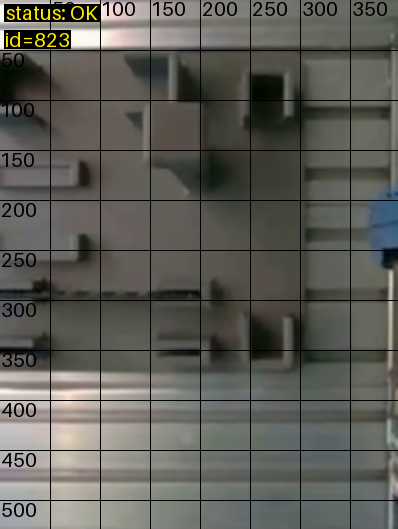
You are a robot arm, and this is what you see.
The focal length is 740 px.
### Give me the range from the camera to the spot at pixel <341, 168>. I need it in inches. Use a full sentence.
The spot at pixel <341, 168> sits 18.7 inches from the camera.

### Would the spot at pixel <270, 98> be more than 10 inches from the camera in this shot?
Yep.

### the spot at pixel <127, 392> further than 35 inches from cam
Nope.

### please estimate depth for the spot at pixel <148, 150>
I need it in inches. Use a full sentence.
Seen from the camera, the spot at pixel <148, 150> lies at a depth of 13.4 inches.

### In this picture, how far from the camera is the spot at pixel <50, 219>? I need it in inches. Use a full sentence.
The distance from the camera to the spot at pixel <50, 219> is 18.9 inches.

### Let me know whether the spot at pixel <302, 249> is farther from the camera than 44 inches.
Nope.

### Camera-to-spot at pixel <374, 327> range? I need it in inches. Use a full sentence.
The distance from the camera to the spot at pixel <374, 327> is 18.5 inches.

